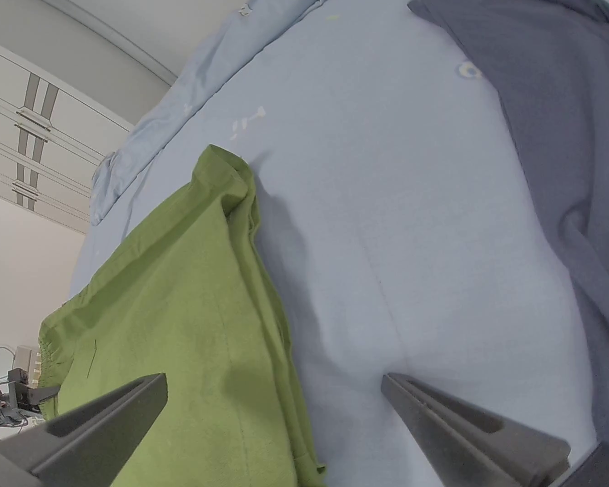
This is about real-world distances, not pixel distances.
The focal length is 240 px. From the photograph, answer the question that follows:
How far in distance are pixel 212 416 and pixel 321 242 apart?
100 millimetres

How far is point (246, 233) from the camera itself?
0.125m

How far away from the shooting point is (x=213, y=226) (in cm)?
13.1

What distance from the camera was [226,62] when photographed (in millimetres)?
376

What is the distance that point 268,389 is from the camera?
81 mm

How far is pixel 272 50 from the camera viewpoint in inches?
13.15

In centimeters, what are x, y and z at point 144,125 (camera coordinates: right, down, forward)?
(-41.4, -32.9, 51.1)

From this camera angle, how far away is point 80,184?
1172mm

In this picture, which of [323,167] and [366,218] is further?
[323,167]

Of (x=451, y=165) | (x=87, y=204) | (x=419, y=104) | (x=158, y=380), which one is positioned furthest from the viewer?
(x=87, y=204)

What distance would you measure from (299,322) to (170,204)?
0.479 ft

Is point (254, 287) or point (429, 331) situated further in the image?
point (254, 287)

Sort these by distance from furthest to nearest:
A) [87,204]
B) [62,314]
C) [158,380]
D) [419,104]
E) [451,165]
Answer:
1. [87,204]
2. [62,314]
3. [419,104]
4. [451,165]
5. [158,380]

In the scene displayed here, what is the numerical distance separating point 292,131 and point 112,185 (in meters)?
0.741

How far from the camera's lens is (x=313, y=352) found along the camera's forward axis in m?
0.102

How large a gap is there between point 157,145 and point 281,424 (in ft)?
1.993

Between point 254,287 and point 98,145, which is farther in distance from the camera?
point 98,145

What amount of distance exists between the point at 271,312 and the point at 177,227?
5.24 inches

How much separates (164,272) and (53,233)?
2743 millimetres

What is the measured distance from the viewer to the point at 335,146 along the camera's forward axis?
5.95 inches

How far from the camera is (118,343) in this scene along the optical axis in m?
0.133

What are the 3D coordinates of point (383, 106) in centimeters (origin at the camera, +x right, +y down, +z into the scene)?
(5.4, -9.0, 14.4)

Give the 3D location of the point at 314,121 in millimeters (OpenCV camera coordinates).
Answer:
(10, -95, 176)
